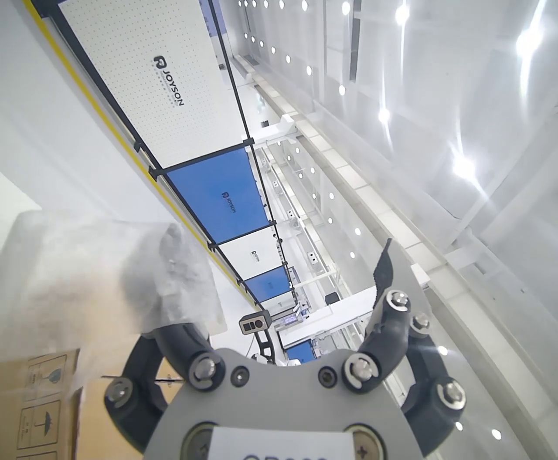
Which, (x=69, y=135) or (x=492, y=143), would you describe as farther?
(x=492, y=143)

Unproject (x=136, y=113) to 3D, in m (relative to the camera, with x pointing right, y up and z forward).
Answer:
(-1.341, 1.061, 1.799)

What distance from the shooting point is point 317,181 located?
766.0cm

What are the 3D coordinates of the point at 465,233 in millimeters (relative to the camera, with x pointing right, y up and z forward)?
(3992, -66, 4444)

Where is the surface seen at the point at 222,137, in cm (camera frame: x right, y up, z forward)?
(-67.3, 101.0, 224.0)

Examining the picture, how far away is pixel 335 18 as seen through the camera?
5073 mm

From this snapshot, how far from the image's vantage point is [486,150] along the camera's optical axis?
11.624 ft

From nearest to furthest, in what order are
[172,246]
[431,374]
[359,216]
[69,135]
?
[431,374] → [172,246] → [69,135] → [359,216]

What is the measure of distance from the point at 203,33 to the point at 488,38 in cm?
437.3

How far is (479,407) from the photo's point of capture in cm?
421.4

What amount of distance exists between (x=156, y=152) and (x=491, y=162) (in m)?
5.33

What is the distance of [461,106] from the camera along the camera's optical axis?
3.63 metres

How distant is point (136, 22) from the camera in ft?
4.54

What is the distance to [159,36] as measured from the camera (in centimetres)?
148.9

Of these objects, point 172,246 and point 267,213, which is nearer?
point 172,246

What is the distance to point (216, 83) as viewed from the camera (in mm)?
1861

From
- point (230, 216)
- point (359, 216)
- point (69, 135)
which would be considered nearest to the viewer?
point (69, 135)

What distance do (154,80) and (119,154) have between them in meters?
0.69

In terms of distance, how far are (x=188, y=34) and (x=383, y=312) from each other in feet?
7.56

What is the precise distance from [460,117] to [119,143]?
5.38 metres

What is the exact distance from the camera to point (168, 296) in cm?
7.5

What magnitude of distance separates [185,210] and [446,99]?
5143mm

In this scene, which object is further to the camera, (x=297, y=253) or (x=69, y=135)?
(x=297, y=253)
